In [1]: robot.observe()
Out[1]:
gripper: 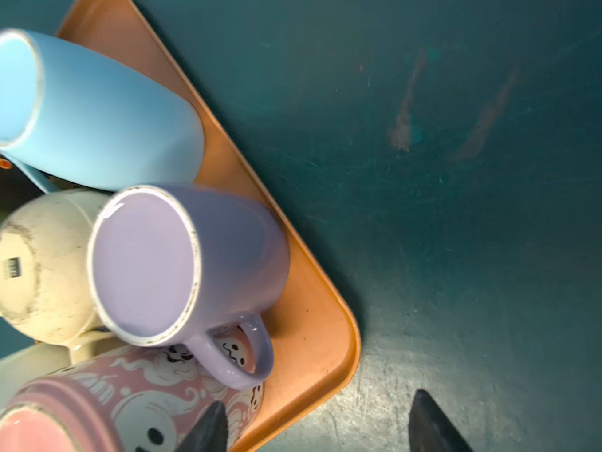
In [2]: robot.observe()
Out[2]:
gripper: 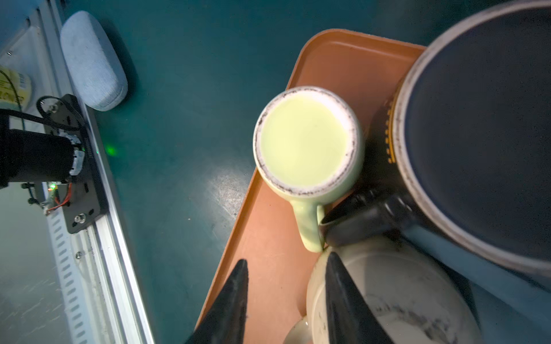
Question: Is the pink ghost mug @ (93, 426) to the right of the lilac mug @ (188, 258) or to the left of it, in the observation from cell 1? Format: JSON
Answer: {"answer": "left"}

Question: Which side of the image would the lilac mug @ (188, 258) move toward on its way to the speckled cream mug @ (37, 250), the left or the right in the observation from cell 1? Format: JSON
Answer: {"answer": "left"}

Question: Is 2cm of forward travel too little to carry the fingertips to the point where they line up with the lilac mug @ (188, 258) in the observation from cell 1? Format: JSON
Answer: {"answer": true}

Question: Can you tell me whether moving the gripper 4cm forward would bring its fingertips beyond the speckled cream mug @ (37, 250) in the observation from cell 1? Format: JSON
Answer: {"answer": false}

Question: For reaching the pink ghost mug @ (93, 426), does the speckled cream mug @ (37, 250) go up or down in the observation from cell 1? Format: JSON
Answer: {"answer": "down"}

